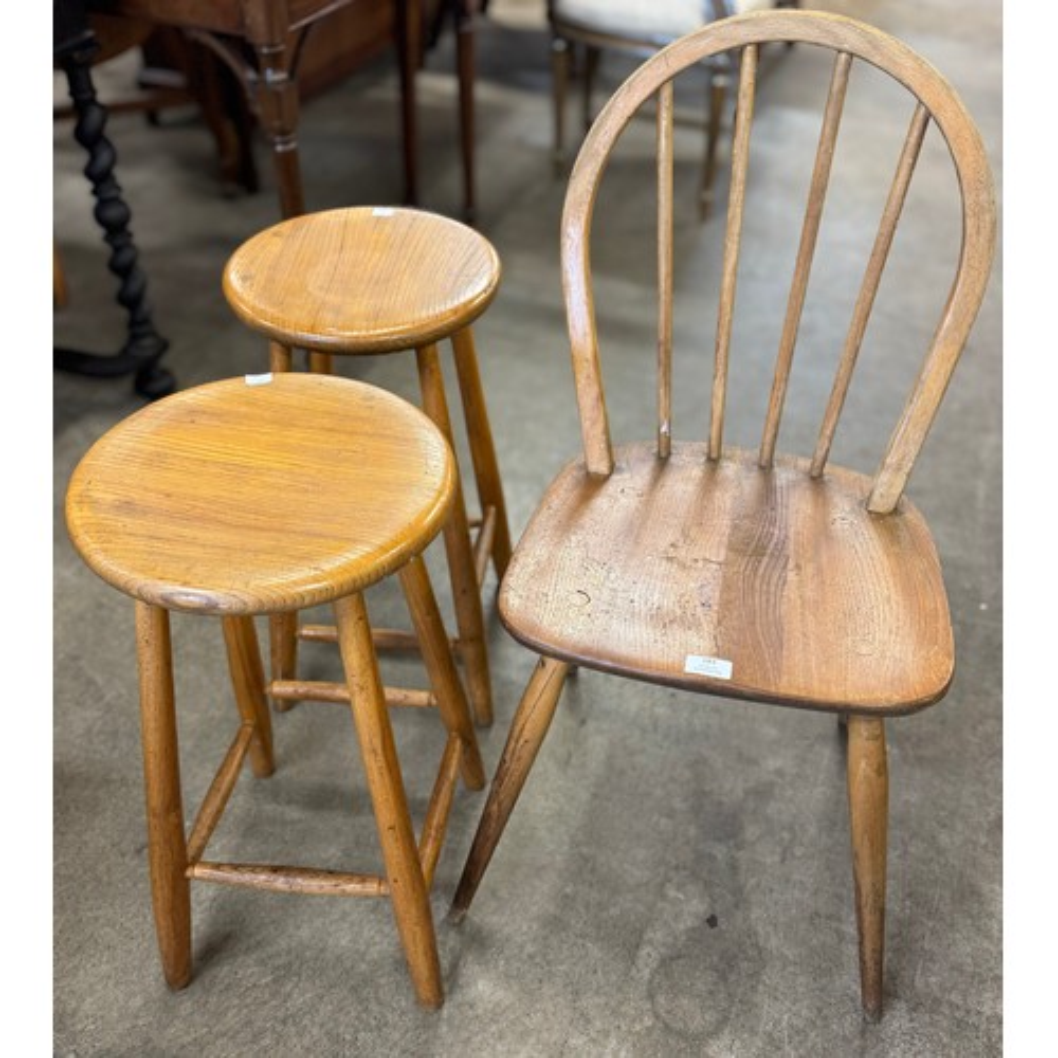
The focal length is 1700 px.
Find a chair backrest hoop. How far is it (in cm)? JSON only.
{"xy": [858, 49], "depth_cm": 151.9}
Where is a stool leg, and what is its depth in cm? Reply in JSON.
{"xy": [390, 798], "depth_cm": 150.1}
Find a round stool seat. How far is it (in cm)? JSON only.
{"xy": [261, 494], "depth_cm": 143.1}
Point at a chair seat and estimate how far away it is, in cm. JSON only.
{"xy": [733, 580], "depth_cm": 154.5}
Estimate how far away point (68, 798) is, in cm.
184.8
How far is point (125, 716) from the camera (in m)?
1.952
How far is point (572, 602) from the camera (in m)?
1.512
